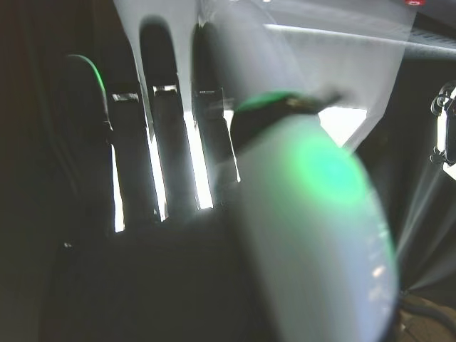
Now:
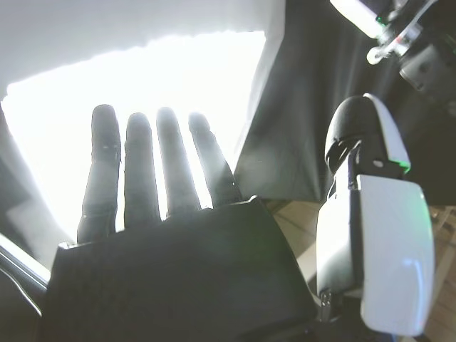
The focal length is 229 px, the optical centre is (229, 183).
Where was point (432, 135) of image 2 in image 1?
out of view
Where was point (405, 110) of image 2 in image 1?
out of view
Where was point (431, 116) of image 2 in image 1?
out of view
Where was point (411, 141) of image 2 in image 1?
out of view
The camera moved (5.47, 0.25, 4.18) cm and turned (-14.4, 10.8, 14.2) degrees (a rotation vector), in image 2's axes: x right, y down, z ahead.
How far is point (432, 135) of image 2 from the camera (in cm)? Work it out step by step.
Same point in image 1: out of view, so can't triangulate
Estimated depth ≈ 58.1 cm
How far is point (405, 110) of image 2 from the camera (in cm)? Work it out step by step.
Same point in image 1: out of view, so can't triangulate
Estimated depth ≈ 58.5 cm
